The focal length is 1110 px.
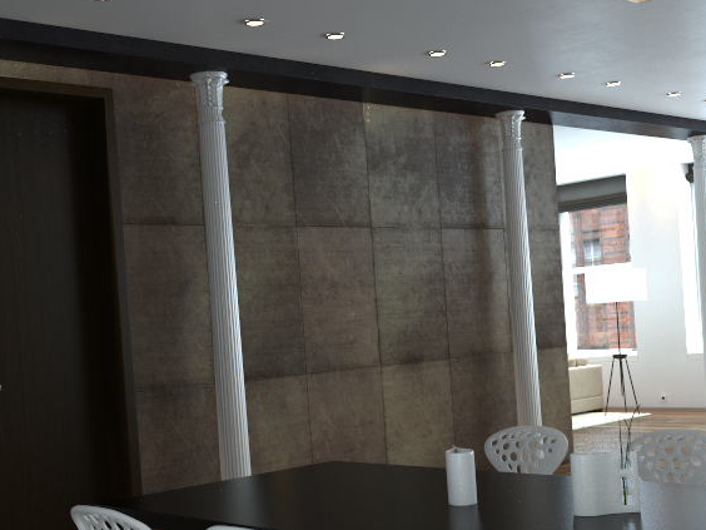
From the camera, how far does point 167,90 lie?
692 centimetres

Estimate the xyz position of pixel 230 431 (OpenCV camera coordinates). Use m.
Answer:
(-0.74, 1.01, 6.66)

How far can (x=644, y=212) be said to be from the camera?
1403 centimetres

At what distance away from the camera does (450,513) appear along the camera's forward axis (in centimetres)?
333

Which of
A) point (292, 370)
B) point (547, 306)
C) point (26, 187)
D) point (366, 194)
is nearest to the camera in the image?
point (26, 187)

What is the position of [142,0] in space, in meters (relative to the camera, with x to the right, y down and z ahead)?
(-1.05, -1.31, 5.61)

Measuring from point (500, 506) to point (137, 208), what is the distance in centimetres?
389

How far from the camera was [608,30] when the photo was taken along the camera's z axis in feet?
22.7

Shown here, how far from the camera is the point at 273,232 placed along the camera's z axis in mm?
7412

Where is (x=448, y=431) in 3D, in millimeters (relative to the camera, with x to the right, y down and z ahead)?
(732, 1275, 8451)

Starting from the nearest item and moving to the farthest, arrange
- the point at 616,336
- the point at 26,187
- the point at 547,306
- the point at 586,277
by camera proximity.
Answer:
the point at 26,187 → the point at 547,306 → the point at 586,277 → the point at 616,336

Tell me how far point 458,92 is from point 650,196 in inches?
256

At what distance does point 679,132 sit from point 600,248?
449cm

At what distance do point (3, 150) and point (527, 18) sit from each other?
3.10m

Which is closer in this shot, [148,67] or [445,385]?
[148,67]

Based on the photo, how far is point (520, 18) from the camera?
648 centimetres

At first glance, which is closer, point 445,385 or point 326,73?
point 326,73

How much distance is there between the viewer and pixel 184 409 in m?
6.79

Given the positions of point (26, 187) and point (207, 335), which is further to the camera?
point (207, 335)

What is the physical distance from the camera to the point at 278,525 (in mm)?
3299

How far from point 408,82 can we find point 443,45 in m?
0.85

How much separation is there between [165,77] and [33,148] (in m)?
0.92

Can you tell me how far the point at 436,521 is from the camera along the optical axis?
320cm
